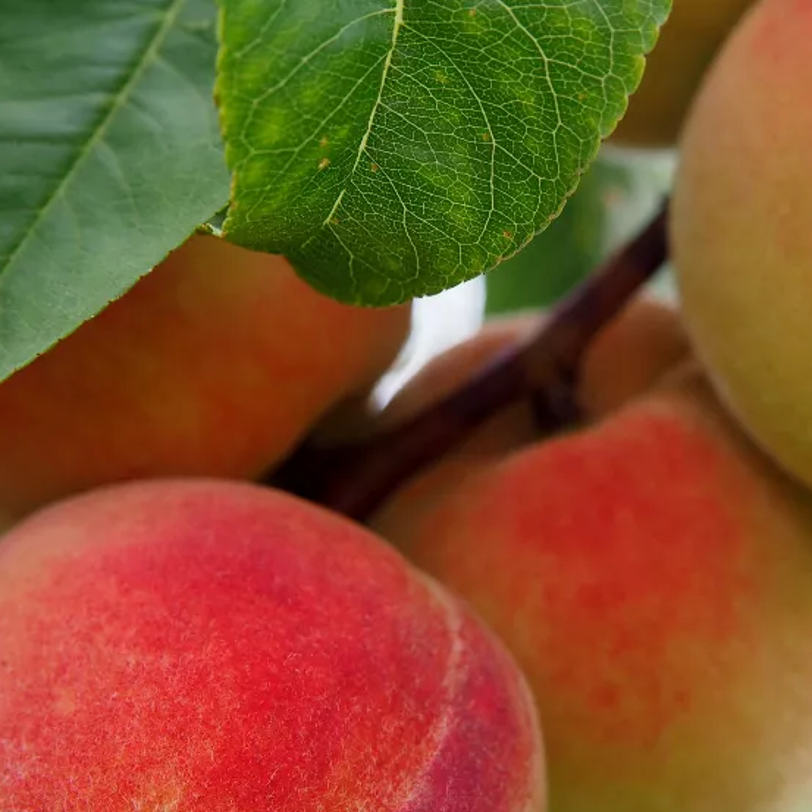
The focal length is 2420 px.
The Euclidean distance from the peach at (112, 372) to the small twig at (485, 392) measures 4.7 centimeters.
The camera sees the small twig at (485, 392) at a depth of 27.3 centimeters.
The distance between the lens and the peach at (112, 372) is 24.5 centimeters.
